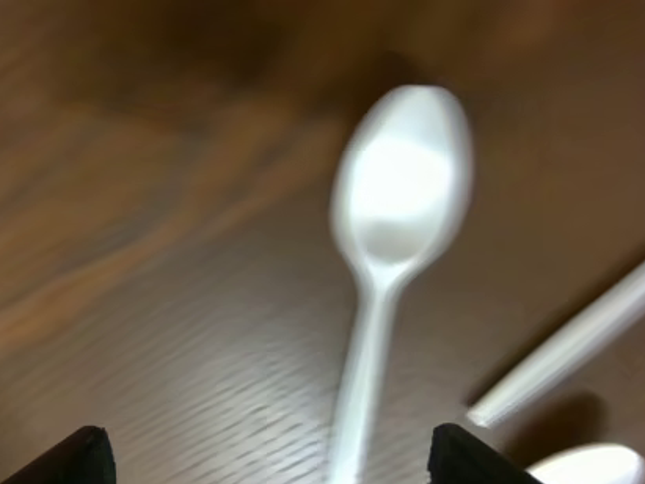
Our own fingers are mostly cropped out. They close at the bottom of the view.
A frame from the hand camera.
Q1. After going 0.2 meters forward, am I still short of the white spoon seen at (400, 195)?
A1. No.

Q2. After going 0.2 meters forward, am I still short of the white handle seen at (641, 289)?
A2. No.

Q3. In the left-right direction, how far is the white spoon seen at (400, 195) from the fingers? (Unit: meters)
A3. Just about 0.05 meters right.

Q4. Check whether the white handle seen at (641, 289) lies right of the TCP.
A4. Yes.

